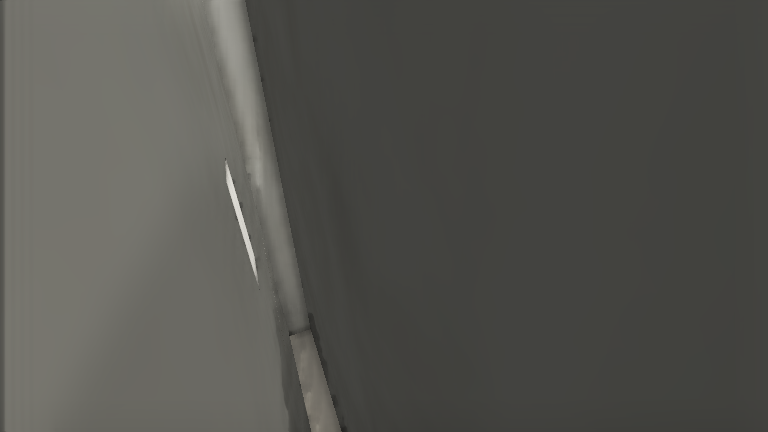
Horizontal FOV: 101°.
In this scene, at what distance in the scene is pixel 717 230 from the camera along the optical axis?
71mm

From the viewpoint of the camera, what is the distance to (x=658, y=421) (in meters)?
0.092

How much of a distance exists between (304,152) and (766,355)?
1.903ft

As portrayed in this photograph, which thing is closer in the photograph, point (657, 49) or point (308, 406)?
point (657, 49)

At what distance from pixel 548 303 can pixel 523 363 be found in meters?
0.040

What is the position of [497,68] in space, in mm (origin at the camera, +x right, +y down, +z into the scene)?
(42, -55, 118)

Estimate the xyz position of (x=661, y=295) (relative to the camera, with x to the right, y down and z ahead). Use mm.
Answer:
(74, 21, 84)

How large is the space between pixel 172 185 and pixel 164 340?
0.063 metres

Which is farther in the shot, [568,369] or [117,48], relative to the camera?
[568,369]

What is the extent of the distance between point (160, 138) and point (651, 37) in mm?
150

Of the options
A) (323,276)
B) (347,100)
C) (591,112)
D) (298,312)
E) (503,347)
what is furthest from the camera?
(298,312)

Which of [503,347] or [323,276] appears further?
[323,276]

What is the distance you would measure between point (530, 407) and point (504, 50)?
0.500 ft

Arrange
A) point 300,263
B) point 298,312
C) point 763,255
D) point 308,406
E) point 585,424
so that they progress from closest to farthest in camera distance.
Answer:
point 763,255, point 585,424, point 300,263, point 308,406, point 298,312

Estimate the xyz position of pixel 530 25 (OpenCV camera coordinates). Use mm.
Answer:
(47, -61, 101)

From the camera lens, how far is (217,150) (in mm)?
310

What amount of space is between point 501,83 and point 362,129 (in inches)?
6.45

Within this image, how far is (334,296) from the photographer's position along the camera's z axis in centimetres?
64.4

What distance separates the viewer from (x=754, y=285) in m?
0.067

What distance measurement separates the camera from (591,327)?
0.347 feet

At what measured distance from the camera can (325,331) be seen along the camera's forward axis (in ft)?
3.289

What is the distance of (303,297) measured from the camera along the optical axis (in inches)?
66.04

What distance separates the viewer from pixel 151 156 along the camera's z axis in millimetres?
100
